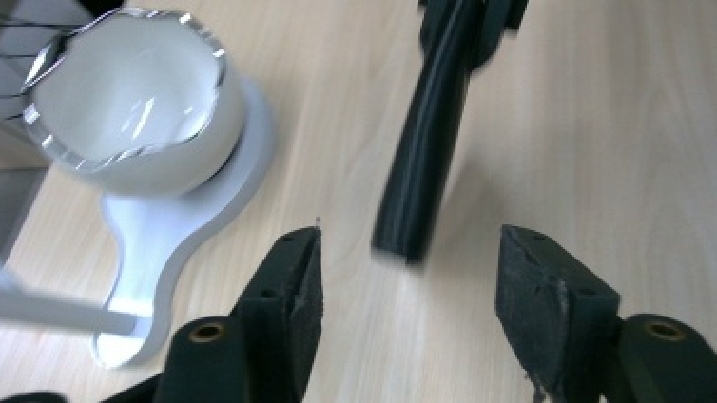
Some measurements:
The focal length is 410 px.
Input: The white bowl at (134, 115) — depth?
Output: Approx. 0.317 m
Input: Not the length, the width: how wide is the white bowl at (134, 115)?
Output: Approx. 0.123 m
